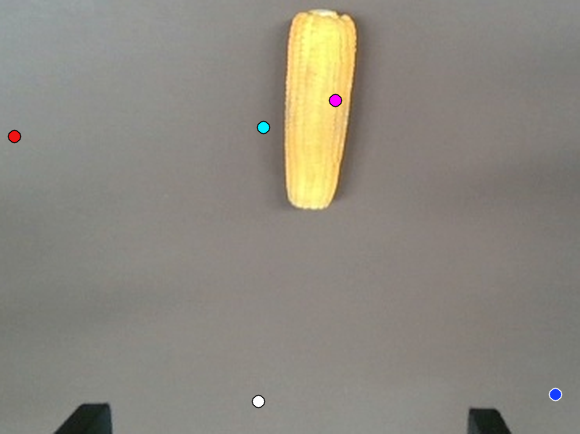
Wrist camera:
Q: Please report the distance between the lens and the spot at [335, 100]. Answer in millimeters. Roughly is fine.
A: 454 millimeters
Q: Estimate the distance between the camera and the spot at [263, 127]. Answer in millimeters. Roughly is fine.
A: 511 millimeters
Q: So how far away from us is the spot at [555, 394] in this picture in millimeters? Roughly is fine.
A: 588 millimeters
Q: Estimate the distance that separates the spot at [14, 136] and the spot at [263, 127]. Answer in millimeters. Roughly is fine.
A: 211 millimeters
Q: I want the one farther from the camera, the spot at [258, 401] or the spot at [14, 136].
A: The spot at [258, 401]
